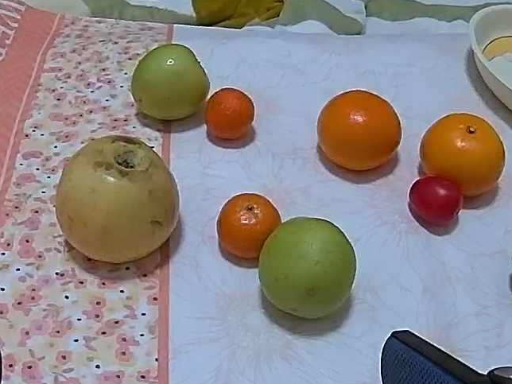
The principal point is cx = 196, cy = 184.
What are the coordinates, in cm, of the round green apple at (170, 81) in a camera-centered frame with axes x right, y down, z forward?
(-1.4, -8.4, 40.5)
